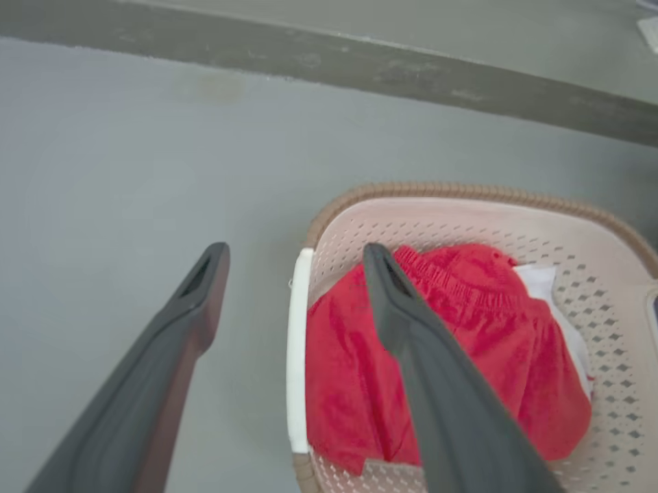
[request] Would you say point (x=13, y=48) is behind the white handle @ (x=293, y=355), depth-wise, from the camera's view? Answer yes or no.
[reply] Yes
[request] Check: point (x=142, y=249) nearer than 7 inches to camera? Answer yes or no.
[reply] No
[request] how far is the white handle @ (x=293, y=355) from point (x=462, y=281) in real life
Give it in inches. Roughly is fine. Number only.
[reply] 7
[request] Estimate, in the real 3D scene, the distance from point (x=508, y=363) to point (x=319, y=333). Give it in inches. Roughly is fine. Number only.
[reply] 6
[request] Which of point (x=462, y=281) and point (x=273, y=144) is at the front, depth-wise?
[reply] point (x=462, y=281)
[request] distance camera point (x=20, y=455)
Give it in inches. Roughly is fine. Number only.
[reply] 10
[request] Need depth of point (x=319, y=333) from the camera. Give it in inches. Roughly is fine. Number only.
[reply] 11
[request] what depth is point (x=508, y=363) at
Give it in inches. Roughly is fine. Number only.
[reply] 11
